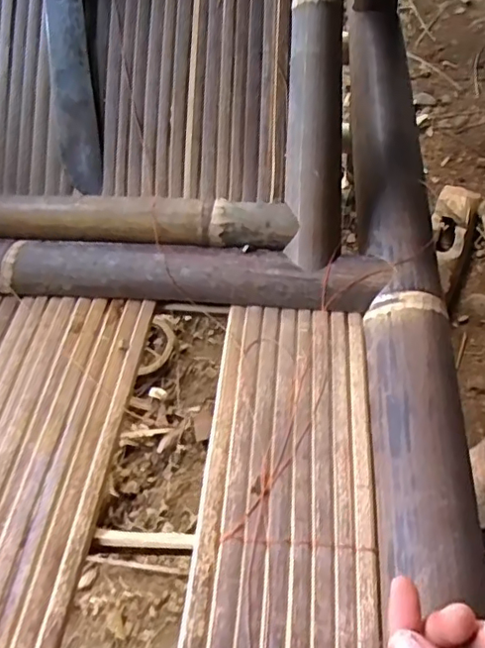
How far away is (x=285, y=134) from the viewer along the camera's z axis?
50.9cm

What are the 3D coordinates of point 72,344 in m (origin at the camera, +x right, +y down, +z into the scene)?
(-0.136, 0.013, 0.497)

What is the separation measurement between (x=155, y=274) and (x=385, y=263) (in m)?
0.197

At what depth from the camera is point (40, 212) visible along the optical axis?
1.747 feet

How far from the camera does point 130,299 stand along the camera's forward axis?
51.7cm

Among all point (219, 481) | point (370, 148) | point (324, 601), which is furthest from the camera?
point (370, 148)

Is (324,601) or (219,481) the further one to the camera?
(219,481)

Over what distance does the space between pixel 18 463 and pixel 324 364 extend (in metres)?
0.231

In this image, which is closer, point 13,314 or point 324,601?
point 324,601

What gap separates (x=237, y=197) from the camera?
20.32 inches

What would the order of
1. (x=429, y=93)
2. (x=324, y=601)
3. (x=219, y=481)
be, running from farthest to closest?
1. (x=429, y=93)
2. (x=219, y=481)
3. (x=324, y=601)

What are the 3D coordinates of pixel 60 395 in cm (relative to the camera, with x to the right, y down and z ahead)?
(-13.7, 5.1, 47.4)

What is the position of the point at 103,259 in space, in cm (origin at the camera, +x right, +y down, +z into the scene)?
(-12.0, -5.9, 51.5)

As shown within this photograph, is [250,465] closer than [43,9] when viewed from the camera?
Yes

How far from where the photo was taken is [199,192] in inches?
20.47

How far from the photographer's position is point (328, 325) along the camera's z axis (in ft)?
1.612

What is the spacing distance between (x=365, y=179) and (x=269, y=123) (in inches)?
4.21

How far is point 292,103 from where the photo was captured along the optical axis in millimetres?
501

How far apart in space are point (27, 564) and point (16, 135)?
360mm

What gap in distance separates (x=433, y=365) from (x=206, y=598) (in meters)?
0.218

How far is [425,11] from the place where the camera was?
1217mm

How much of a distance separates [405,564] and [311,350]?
6.55 inches

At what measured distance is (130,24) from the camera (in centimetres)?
51.2
